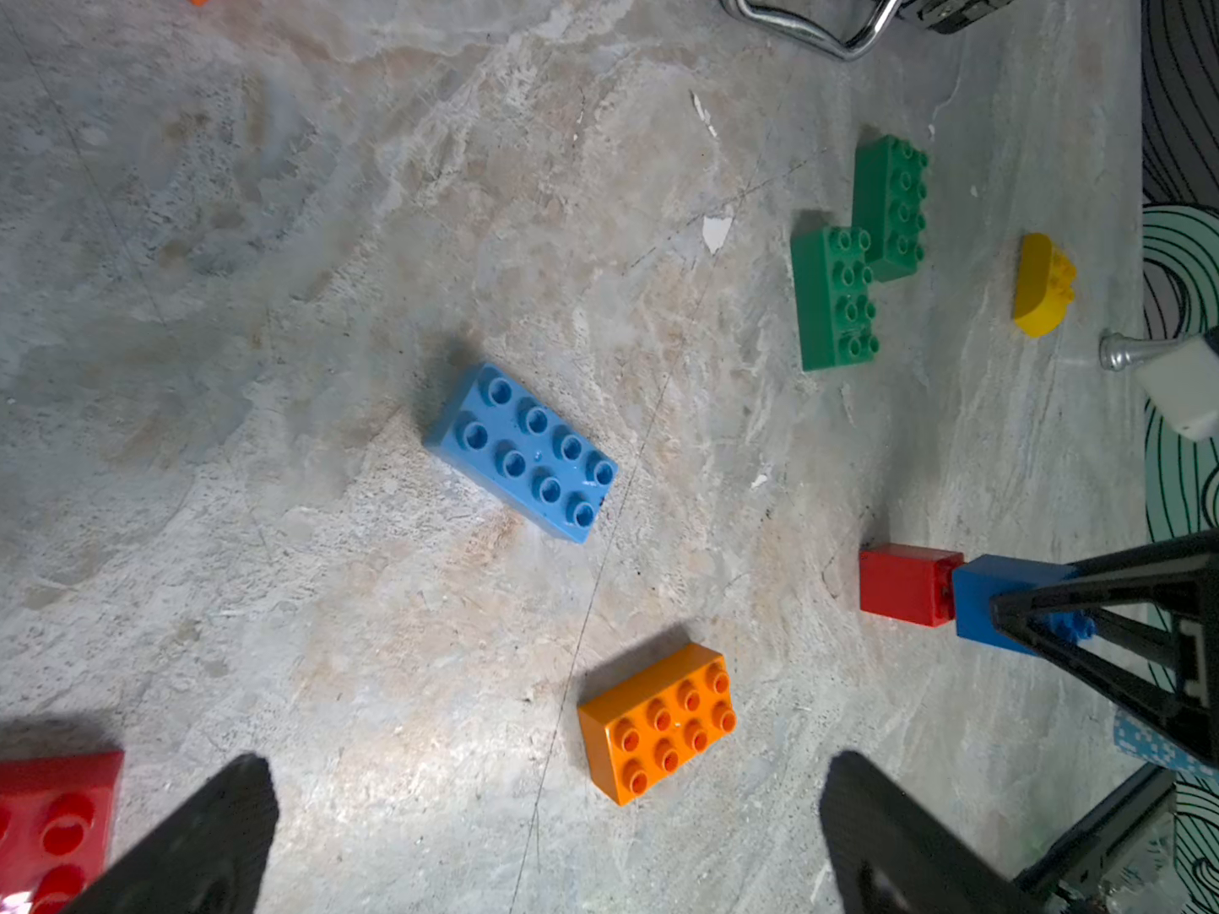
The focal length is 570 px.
The image puts the light blue brick at pixel (498, 435) at a depth of 0.188 m.
At its longest, the light blue brick at pixel (498, 435) measures roughly 0.066 m.
The width across the light blue brick at pixel (498, 435) works out to 0.032 m.
